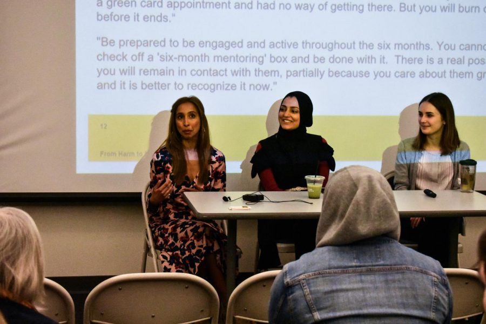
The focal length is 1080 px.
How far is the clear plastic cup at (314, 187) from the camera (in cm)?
567.2
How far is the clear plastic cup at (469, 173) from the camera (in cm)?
610.0
